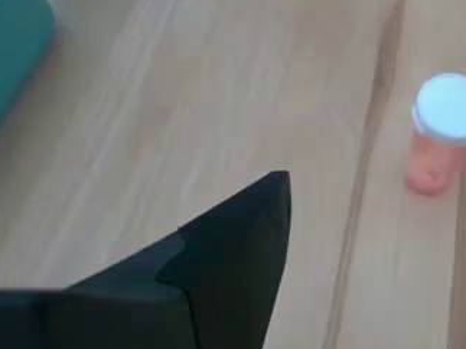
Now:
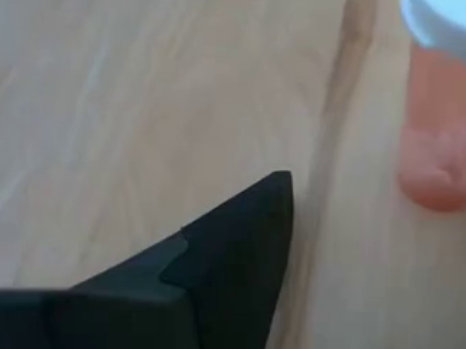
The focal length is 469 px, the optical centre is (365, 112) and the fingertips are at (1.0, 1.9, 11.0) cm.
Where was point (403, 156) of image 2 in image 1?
[407, 166]
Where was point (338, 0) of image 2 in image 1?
[371, 60]
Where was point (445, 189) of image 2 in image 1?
[429, 184]
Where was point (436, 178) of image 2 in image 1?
[425, 179]
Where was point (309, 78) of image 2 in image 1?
[353, 115]
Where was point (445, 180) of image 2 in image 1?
[429, 180]
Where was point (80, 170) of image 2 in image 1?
[229, 165]
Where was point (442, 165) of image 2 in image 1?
[427, 172]
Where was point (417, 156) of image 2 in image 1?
[414, 167]
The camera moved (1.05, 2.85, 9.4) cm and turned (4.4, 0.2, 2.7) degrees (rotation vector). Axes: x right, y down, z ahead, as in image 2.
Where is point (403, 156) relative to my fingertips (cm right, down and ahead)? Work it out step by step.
In image 1: (407, 166)
Lens distortion: small
With the camera's turn undone = (407, 166) rotated by (-4.4, -0.2, -2.7) degrees = (409, 201)
Parallax in y = 201 - 156 = 45 px
Pixels from centre = 201 - 112 = 89 px
Depth = (focal length × move down - pixels from centre × move ahead) / parallax = (469 × 2.85 - 89 × 9.4) / 45 = (1336.65 - 836.6) / 45 = 500.05 / 45 = 11.1 cm
Right of the camera = (x - centre x) × depth / focal length = (403 - 365) × 11.1 / 469 = 0.9 cm
Down from the camera = (y - centre y) × depth / focal length = (156 - 112) × 11.1 / 469 = 1.0 cm
From the fingertips = (right, down, depth) - fingertips = (0.9, 1.0, 11.1) - (1.0, 1.9, 11.0) = (-0.1, -0.9, 0.1) cm
Is that point where the fingertips would close? maybe
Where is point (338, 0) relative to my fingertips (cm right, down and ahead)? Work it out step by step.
In image 1: (371, 60)
Lens distortion: small
With the camera's turn undone = (371, 60) rotated by (-4.4, -0.2, -2.7) degrees = (368, 96)
Parallax in y = 96 - 0 = 96 px
Pixels from centre = 96 - 112 = -16 px
Depth = (focal length × move down - pixels from centre × move ahead) / parallax = (469 × 2.85 - (-16) × 9.4) / 96 = (1336.65 - (-150.4)) / 96 = 1487.05 / 96 = 15.5 cm
Right of the camera = (x - centre x) × depth / focal length = (338 - 365) × 15.5 / 469 = -0.9 cm
Down from the camera = (y - centre y) × depth / focal length = (0 - 112) × 15.5 / 469 = -3.7 cm
From the fingertips = (right, down, depth) - fingertips = (-0.9, -3.7, 15.5) - (1.0, 1.9, 11.0) = (-1.9, -5.6, 4.5) cm
Is that point where the fingertips would close? no
